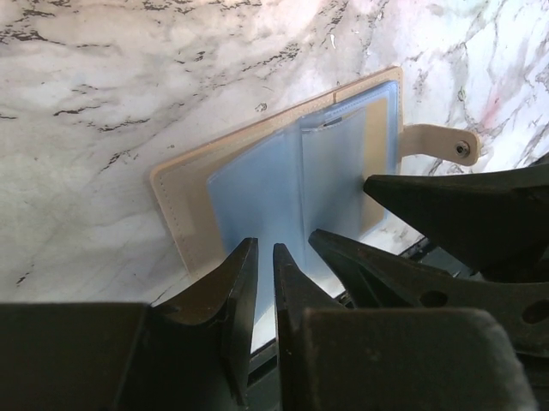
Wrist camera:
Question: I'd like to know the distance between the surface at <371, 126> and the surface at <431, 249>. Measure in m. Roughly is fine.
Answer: 0.19 m

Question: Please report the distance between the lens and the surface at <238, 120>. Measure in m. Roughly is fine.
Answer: 0.15 m

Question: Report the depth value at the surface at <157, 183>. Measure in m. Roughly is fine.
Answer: 0.13 m

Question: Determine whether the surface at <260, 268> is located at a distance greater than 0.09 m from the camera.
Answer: yes

